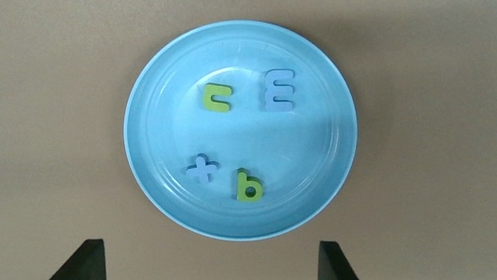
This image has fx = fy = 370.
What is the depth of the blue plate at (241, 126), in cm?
31.4
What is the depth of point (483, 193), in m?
0.351
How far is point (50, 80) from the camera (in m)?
0.328
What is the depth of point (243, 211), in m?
0.352
